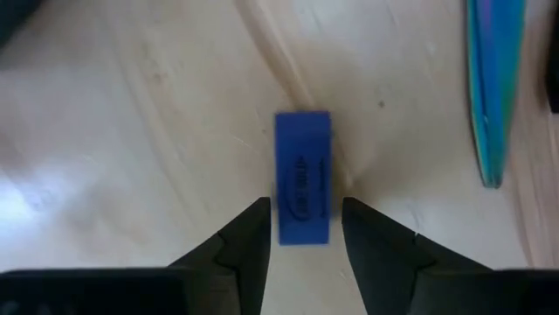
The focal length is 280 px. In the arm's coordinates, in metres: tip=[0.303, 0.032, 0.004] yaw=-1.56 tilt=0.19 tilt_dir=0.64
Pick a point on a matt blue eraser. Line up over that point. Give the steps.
Matt blue eraser: at (304, 178)
Where the gripper would land: (308, 209)
Gap right in the image ≈ -0.001 m
Gap up in the image ≈ 0.012 m
Image right, in the arm's axes = (cos(yaw), sin(yaw)) = (cos(-1.56), sin(-1.56)) = (0.011, -1.000)
Image up, in the arm's axes = (-sin(yaw), cos(yaw)) = (1.000, 0.011)
Move = gap right * image right + gap up * image up = -0.001 * (0.011, -1.000) + 0.012 * (1.000, 0.011) = (0.012, 0.001) m
New position = tip + move = (0.303, 0.032) + (0.012, 0.001) = (0.315, 0.033) m
Distance to move = sqrt(0.012^2 + 0.001^2) = 0.012 m
Lined up to begin with (within 0.02 m)? 0.012 < 0.02, so yes
